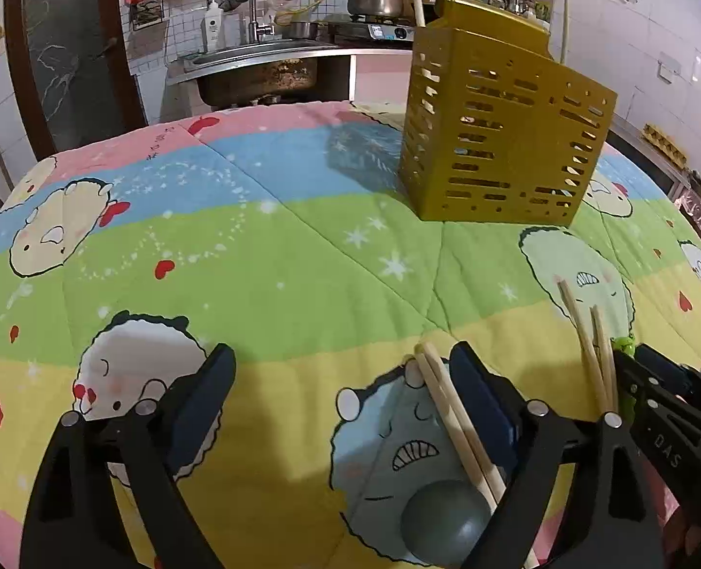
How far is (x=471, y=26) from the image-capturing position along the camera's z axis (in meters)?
0.15

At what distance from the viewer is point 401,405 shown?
0.404ft

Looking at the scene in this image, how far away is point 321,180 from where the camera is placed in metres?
0.22

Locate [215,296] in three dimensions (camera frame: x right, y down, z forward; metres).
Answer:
(-0.073, 0.007, 0.152)

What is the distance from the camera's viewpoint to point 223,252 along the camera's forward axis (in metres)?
0.17

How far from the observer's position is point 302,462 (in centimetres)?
10.6

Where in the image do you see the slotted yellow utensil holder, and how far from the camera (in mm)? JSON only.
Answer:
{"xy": [501, 137], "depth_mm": 154}

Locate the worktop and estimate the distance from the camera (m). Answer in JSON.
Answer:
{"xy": [291, 259], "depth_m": 0.170}

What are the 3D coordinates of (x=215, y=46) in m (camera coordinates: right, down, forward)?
(-0.579, -1.017, 0.891)

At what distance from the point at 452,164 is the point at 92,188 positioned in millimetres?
335

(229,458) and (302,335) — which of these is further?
(302,335)

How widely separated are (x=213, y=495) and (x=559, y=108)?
28.2cm

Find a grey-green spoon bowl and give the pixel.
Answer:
(443, 521)

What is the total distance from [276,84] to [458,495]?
43.17 inches

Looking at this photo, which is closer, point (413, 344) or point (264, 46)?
point (413, 344)

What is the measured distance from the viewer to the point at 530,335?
0.14 m

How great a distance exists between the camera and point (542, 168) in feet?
0.56

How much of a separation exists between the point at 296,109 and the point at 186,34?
3.954 feet

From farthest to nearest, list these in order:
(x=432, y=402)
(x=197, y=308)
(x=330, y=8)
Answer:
1. (x=330, y=8)
2. (x=197, y=308)
3. (x=432, y=402)

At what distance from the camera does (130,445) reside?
0.05m
